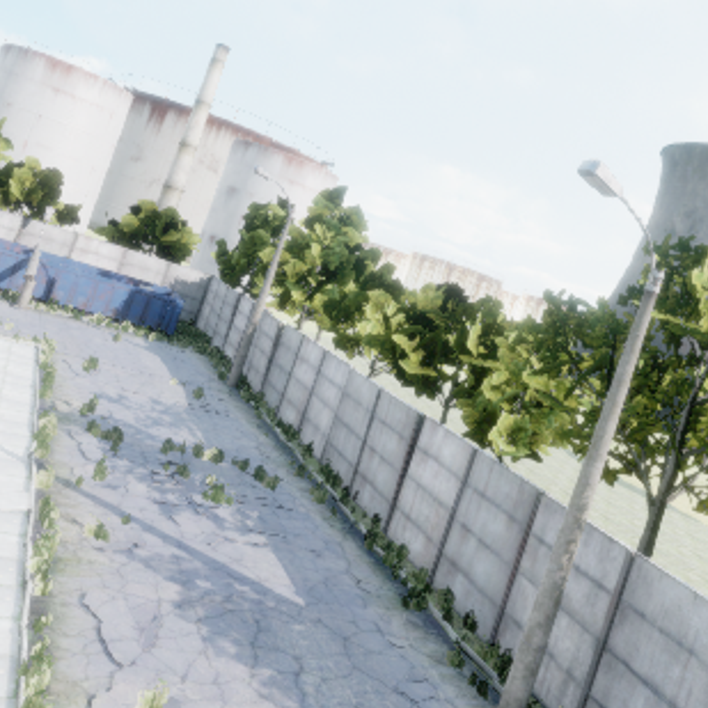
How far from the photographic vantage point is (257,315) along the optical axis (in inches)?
1396

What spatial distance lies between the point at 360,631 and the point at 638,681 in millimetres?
5565

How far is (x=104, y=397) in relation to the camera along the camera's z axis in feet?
88.5

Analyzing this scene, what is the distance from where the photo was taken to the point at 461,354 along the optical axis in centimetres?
3051

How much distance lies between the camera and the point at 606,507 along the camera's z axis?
37.4 metres

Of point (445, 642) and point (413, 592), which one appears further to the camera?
point (413, 592)

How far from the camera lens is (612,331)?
821 inches

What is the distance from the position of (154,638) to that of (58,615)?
64.5 inches

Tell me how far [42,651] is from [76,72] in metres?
71.1

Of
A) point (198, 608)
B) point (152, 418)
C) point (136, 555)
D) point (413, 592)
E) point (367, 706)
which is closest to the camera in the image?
point (367, 706)

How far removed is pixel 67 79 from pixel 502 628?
2761 inches

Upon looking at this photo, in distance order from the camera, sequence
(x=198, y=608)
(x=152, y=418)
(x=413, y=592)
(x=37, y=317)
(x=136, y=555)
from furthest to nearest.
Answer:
(x=37, y=317) > (x=152, y=418) > (x=413, y=592) > (x=136, y=555) > (x=198, y=608)

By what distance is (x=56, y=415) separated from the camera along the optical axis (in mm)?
23305

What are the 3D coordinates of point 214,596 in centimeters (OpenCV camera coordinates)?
(-274, 476, 1562)

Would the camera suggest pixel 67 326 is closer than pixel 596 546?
No

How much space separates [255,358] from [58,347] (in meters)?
9.25

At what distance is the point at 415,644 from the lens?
1641 centimetres

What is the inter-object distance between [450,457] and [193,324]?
1327 inches

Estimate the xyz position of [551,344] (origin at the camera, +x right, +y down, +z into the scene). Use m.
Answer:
(4.86, -0.29, 17.75)

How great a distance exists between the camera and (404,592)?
62.1 ft

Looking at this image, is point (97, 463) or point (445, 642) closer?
point (445, 642)

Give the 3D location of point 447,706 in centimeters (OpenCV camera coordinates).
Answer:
(181, 646, 1444)

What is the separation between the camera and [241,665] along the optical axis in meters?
13.6
